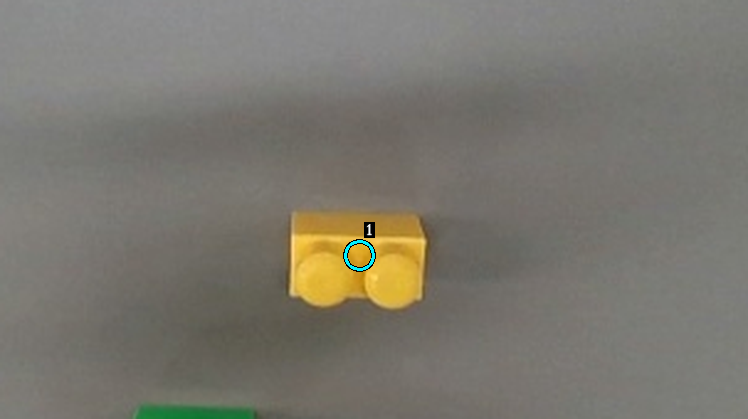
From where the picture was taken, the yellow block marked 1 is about forty-five centimetres away.
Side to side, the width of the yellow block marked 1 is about six centimetres.
